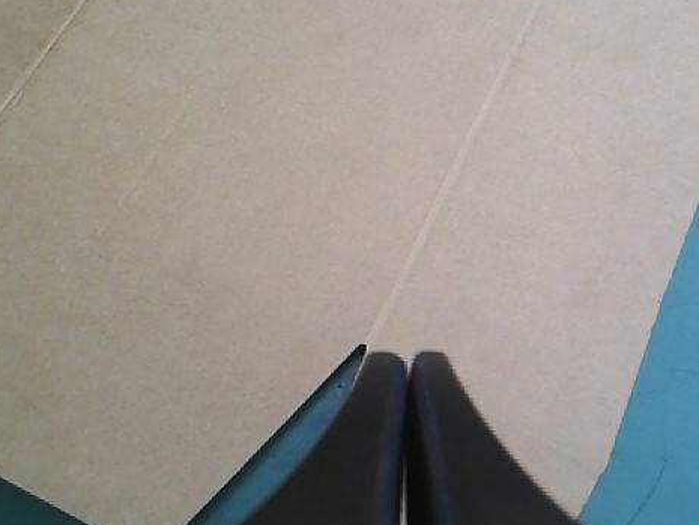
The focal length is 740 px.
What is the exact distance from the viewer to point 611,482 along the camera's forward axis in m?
0.280

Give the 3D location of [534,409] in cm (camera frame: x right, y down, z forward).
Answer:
(7.1, 5.6, 28.6)

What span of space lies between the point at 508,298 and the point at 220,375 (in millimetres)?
117

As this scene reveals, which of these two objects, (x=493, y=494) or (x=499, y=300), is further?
(x=499, y=300)

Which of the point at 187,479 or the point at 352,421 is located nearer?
the point at 352,421

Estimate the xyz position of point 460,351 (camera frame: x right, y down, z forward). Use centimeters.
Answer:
(4.4, 3.5, 29.3)

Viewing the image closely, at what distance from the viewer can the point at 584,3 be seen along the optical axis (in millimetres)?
331

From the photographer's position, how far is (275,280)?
0.301 meters

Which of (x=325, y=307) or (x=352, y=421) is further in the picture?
(x=325, y=307)

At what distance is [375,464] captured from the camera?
0.087 meters

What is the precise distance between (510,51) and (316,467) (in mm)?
278

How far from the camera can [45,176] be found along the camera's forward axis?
0.314 m

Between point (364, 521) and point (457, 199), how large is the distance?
0.244m

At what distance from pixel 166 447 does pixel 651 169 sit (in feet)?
0.738

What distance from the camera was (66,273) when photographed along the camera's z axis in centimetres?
30.3

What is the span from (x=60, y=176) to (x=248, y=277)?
8.9cm

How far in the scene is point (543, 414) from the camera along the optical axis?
28.6cm

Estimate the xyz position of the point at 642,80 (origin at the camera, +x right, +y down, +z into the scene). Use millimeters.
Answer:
(131, -81, 321)

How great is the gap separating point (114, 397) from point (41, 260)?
0.063 meters

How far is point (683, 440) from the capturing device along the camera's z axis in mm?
283

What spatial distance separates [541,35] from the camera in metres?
0.328
